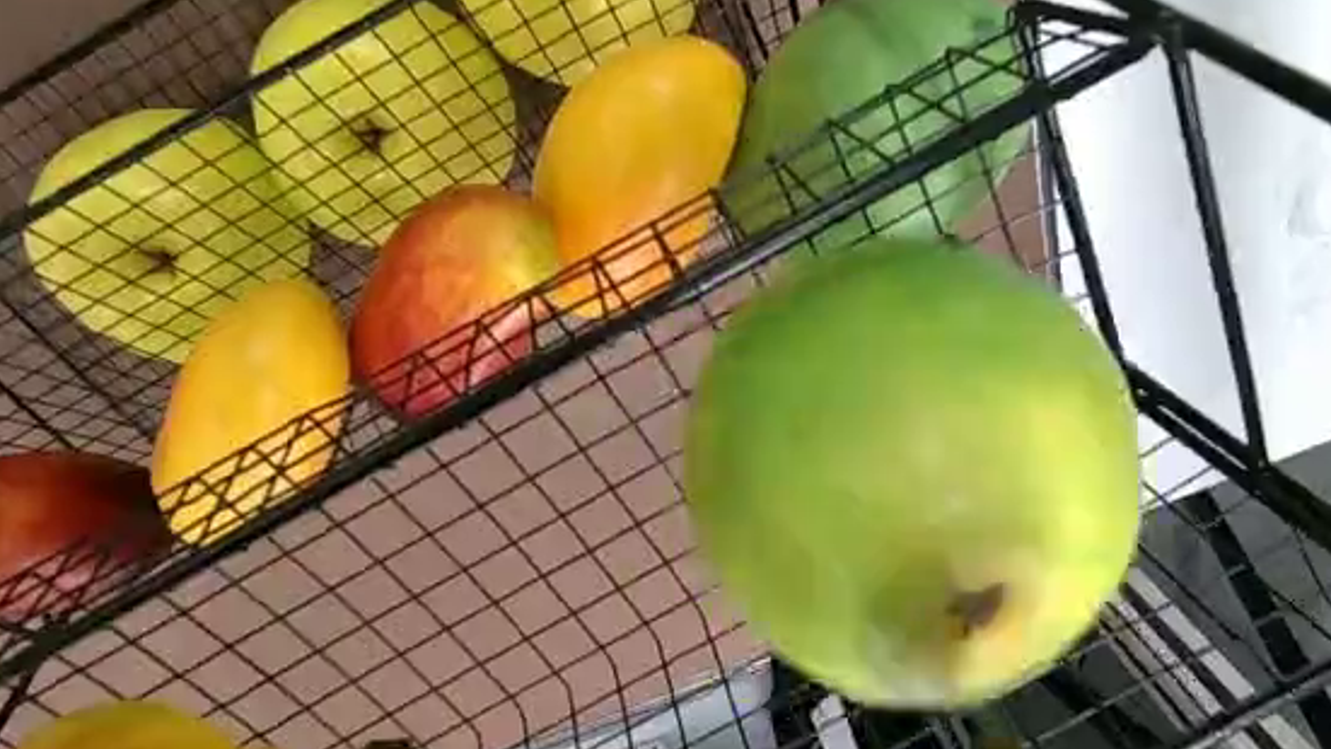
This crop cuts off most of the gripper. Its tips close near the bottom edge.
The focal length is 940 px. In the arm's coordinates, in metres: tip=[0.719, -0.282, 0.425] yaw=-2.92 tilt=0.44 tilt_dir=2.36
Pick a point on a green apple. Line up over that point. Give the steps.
Green apple: pixel (184, 228)
Where the gripper would land: (557, 181)
Gap right in the picture ≈ -0.159 m
Gap up in the picture ≈ 0.009 m, ignoring height (the point only appears below the landing spot because of the viewpoint)
Picture right, in the arm's axes = (cos(yaw), sin(yaw)) = (cos(-2.92), sin(-2.92)) = (-0.976, -0.220)
Picture up, in the arm's axes = (-sin(yaw), cos(yaw)) = (0.220, -0.976)
Move = gap right × picture right + gap up × picture up = -0.159 × (-0.976, -0.220) + 0.009 × (0.220, -0.976) = (0.157, 0.026) m
Target = tip + move = (0.719, -0.282) + (0.157, 0.026) = (0.876, -0.256) m
Length of the move = √(0.157² + 0.026²) = 0.159 m
Already lined up (within 0.02 m)? 0.159 ≥ 0.02, so no
